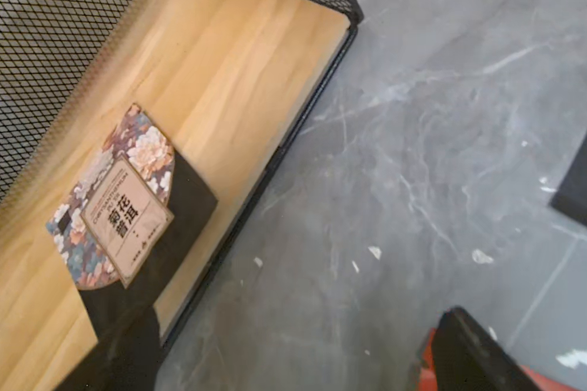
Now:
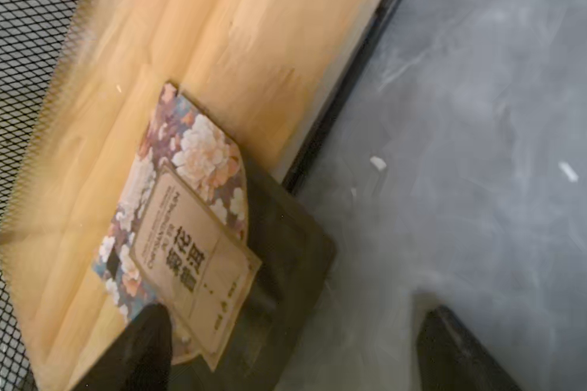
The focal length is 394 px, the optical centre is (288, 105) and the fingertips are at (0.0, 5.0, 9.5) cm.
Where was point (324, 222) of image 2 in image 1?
[221, 305]
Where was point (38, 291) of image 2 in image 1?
out of view
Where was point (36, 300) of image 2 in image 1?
out of view
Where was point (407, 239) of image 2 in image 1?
[271, 313]
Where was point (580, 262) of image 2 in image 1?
[359, 320]
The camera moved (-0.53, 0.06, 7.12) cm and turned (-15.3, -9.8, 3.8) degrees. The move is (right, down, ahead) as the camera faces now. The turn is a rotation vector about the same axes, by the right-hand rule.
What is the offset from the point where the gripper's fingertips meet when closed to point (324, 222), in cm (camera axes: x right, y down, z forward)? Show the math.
Same point in image 1: (221, 305)
Lens distortion: small, but non-square pixels can throw off triangulation
Estimated depth ≈ 11.9 cm
Right of the camera ≈ 1.1 cm
Down from the camera ≈ 3.3 cm
From the fingertips = (right, down, depth) - fingertips = (1.1, 3.3, 11.9) - (0.0, 5.0, 9.5) = (1.1, -1.7, 2.4) cm
Between the fingers? no
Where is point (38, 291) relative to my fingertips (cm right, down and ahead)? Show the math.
Same point in image 1: out of view, so can't triangulate
Estimated depth ≈ 19.3 cm
Right of the camera ≈ -12.3 cm
Down from the camera ≈ 8.5 cm
From the fingertips = (right, down, depth) - fingertips = (-12.3, 8.5, 19.3) - (0.0, 5.0, 9.5) = (-12.3, 3.5, 9.8) cm
Between the fingers? no
